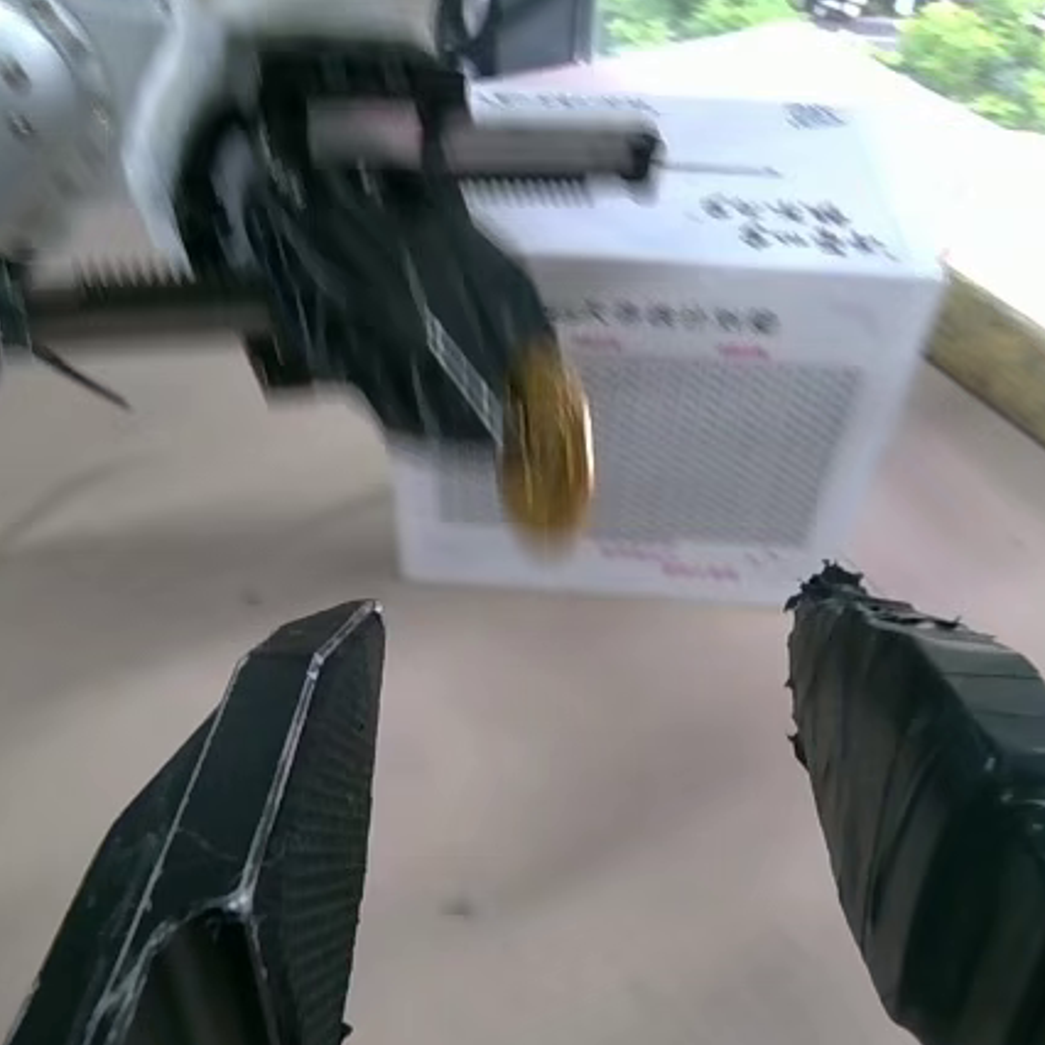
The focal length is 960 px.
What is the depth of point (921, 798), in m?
0.073
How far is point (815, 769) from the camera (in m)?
0.098
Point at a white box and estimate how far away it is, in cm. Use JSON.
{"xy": [744, 305], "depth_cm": 33.8}
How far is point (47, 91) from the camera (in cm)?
23.5
